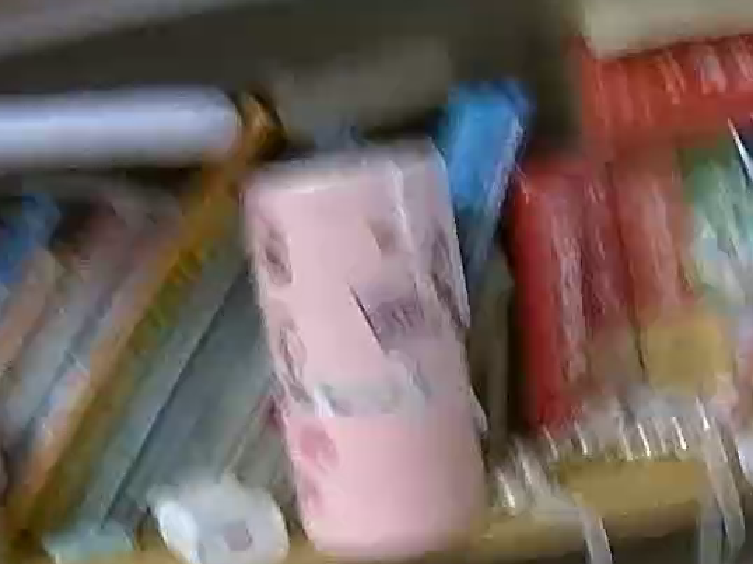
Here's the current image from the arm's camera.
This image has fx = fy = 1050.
sensor-to-pink canister distance: 16 in.
the pink canister width: 3 in.
longest side of the pink canister: 7 in.
